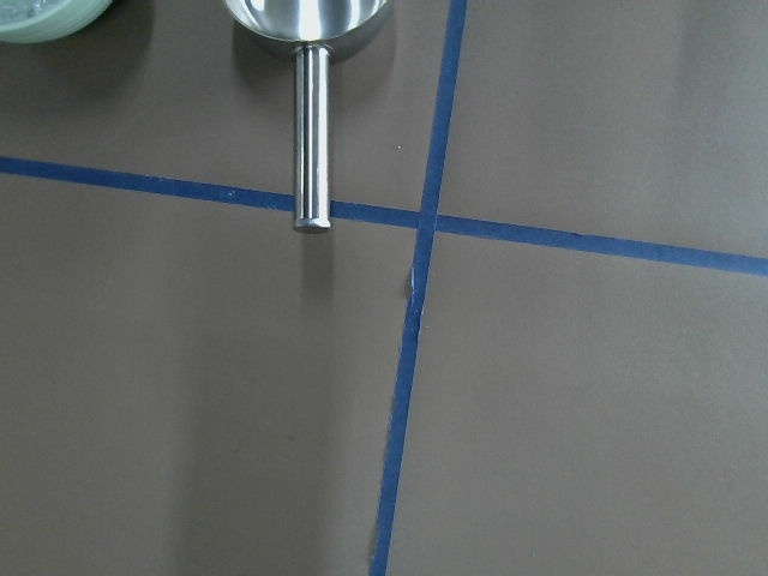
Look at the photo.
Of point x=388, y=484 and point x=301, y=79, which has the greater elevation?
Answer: Point x=301, y=79.
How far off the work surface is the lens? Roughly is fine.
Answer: 328 mm.
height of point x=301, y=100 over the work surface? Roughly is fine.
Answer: 49 mm.
